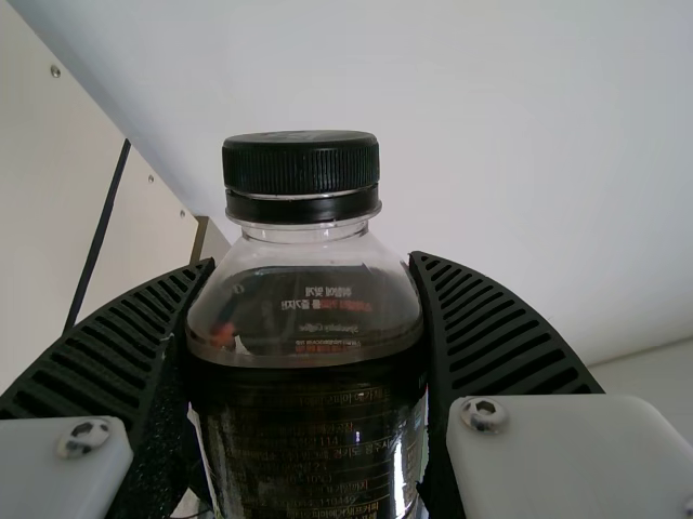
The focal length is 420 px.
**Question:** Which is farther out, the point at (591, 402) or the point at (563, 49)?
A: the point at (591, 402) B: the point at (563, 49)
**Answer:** B

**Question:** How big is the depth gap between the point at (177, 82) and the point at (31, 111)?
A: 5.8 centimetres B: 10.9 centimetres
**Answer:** B

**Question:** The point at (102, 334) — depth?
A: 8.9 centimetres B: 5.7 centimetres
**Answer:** A

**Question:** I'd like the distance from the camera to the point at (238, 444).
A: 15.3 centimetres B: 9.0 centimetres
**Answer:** B

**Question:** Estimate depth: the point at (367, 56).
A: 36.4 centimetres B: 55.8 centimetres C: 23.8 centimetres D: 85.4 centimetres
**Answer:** B

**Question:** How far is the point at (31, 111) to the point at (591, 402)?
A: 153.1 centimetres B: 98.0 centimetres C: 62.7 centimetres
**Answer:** C

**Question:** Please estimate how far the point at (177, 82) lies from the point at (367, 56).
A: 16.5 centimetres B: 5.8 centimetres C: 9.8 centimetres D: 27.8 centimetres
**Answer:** D

